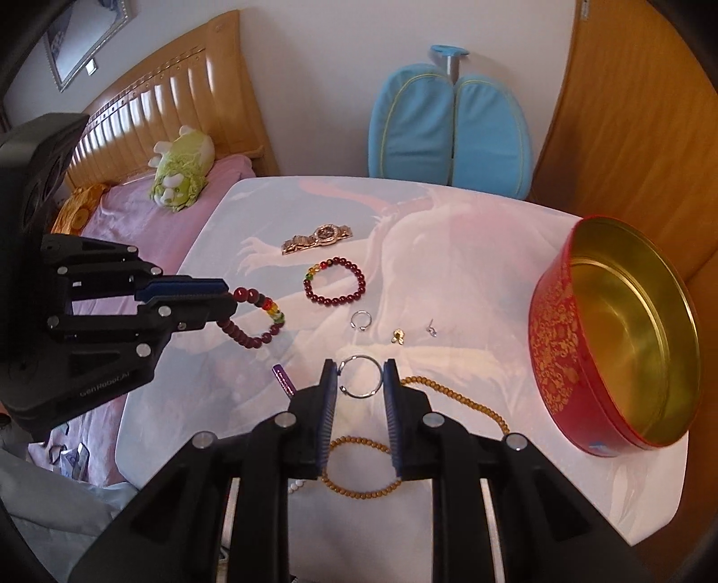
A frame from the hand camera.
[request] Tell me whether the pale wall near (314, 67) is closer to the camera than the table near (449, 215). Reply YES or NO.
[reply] NO
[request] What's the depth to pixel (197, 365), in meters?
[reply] The depth is 0.253 meters.
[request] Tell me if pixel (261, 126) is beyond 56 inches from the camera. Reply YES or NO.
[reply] NO
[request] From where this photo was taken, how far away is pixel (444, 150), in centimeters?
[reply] Maybe 59.8 centimeters.
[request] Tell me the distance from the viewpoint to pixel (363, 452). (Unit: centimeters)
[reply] It's roughly 20.6 centimeters from the lens.
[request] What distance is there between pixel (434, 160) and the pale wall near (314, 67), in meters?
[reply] Around 0.544 meters.
